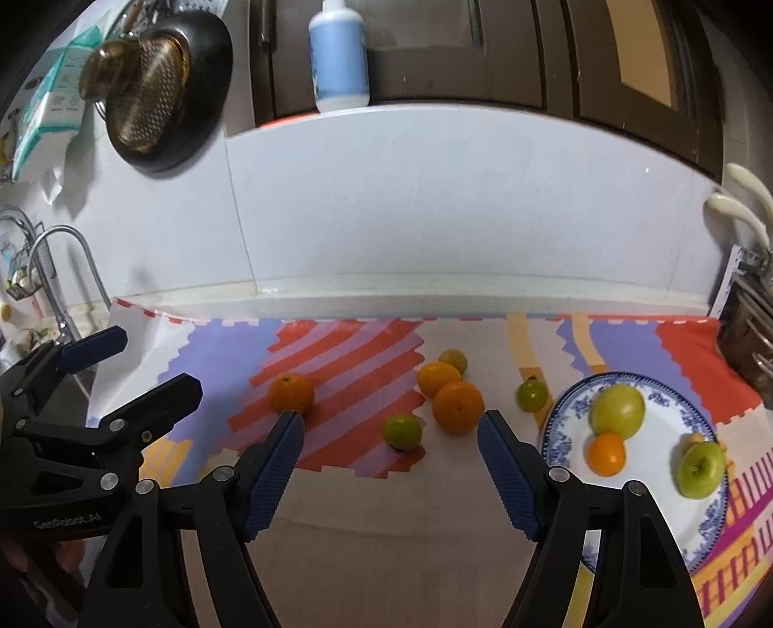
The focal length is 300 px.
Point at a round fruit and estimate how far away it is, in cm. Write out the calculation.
Location: (457, 406)
Edge pixels: (437, 422), (480, 393)
Span in the image = √((480 - 437)² + (422 - 393)²) = 52 px
True span ≈ 3.9 cm
Distance = focal length × true span / span in the image = 300 × 3.9 / 52 = 22.5 cm
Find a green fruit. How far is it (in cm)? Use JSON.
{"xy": [618, 406], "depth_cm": 17.8}
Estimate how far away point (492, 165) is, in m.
0.249
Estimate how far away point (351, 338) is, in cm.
33.4
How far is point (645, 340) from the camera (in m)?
0.284
